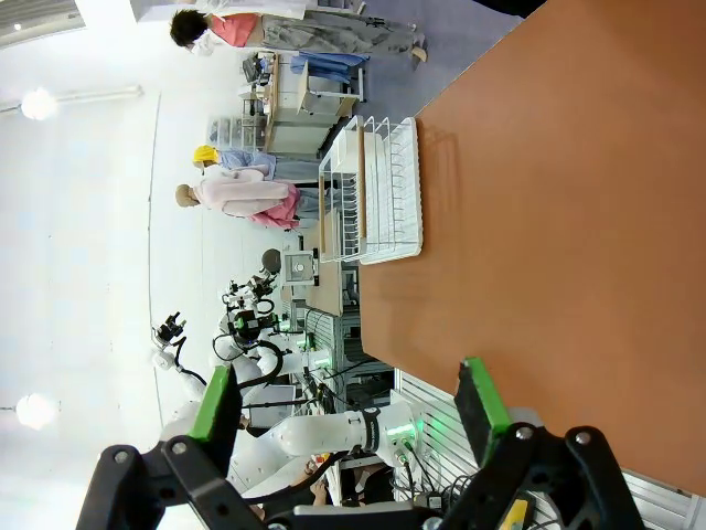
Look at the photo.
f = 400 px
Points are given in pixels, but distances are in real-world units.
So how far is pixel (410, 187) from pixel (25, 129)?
638.5 cm.
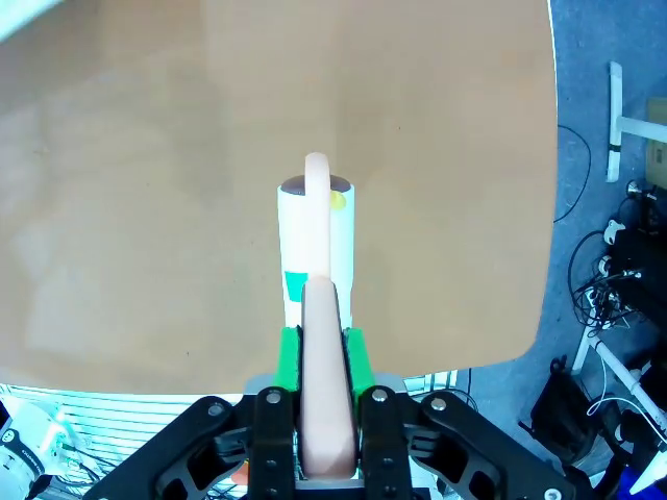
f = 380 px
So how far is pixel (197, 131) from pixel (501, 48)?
32.5 cm.
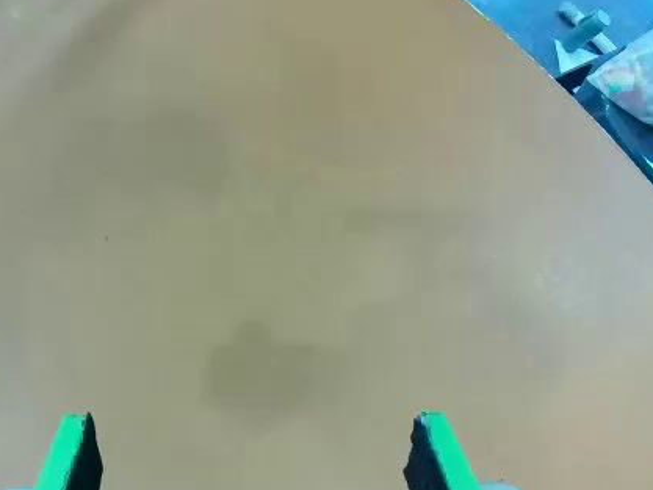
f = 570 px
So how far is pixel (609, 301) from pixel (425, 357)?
14.1 cm.
